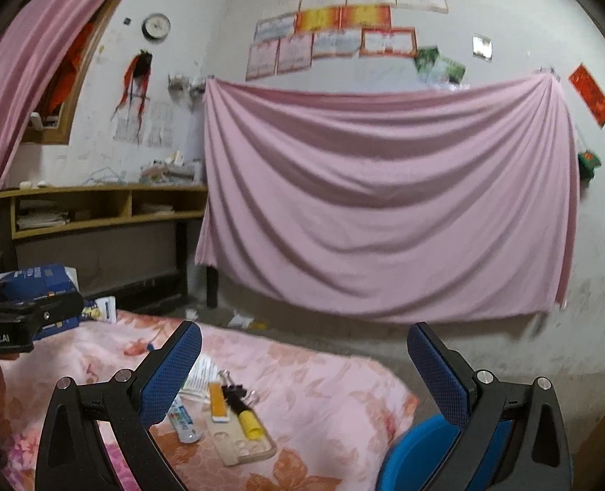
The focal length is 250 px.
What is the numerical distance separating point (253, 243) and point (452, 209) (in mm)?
857

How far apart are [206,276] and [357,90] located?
1265 millimetres

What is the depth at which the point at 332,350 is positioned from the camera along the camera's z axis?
108.7 centimetres

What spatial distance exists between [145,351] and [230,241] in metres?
0.925

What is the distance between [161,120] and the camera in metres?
1.142

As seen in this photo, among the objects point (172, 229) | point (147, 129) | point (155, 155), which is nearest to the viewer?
point (147, 129)

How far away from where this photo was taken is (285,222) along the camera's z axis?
1.059 m

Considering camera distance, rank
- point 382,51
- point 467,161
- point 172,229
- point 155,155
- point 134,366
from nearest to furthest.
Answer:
point 134,366, point 467,161, point 382,51, point 155,155, point 172,229

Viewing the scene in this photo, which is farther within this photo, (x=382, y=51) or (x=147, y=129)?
(x=147, y=129)

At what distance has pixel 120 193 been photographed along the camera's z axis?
0.794 metres

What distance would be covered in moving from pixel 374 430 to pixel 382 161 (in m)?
0.935

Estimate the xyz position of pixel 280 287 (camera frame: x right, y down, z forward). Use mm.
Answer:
(-97, 185, 1073)

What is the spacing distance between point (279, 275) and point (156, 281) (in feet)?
2.629

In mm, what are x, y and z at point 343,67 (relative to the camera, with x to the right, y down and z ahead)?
(194, -850, 944)

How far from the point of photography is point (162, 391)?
0.213 feet

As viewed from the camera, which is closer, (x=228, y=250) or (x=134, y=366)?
(x=134, y=366)

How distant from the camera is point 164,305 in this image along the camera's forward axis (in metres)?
1.297

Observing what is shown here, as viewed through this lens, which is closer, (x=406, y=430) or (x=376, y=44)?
(x=406, y=430)

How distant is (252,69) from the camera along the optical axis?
1127 millimetres

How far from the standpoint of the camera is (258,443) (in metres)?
0.159

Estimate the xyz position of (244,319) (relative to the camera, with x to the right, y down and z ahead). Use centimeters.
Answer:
(-31.8, 41.0, 130.1)

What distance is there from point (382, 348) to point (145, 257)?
54.08 inches

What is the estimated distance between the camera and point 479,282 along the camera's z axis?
2.543ft
